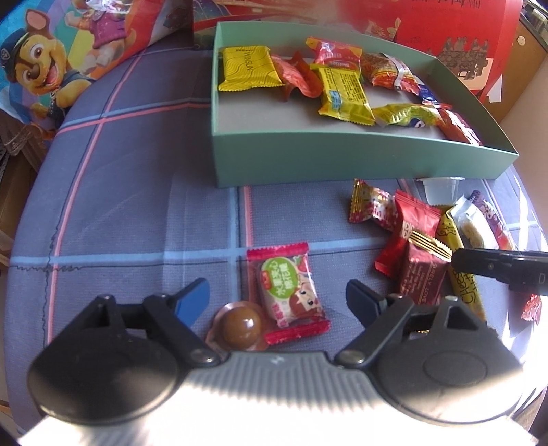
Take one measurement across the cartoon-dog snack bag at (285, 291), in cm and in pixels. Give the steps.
Actual size ≈ 3.4 cm
Opposite edges: (262, 297), (314, 285)
Size in the image = sqrt((314 - 262)^2 + (297 - 285)^2) = 53 px
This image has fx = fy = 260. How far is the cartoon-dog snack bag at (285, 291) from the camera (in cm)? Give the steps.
Depth = focal length * actual size / size in the image = 260 * 3.4 / 53 = 16.7 cm
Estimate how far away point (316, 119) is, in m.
0.25
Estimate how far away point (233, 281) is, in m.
0.17
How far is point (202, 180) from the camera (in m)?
0.20
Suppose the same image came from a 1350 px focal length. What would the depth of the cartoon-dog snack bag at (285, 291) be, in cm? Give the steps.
Depth = focal length * actual size / size in the image = 1350 * 3.4 / 53 = 86.6 cm
